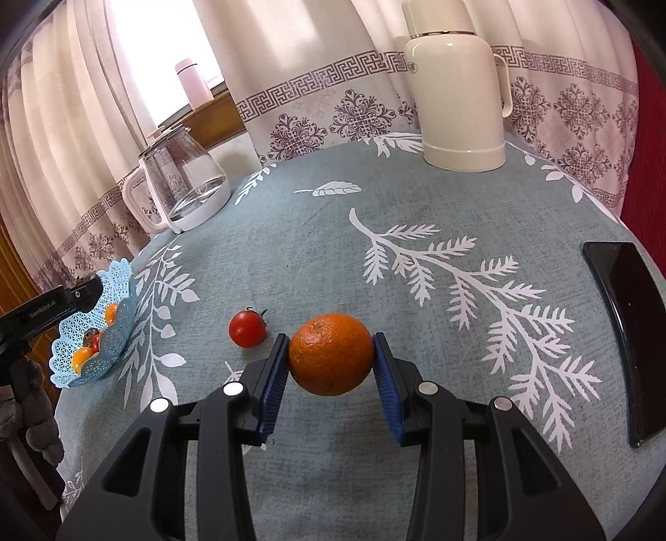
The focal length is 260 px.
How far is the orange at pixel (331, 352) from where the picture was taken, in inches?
about 3.9 inches

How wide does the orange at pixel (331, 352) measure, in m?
about 0.037 meters

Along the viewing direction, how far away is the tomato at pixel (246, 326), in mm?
about 175 millimeters

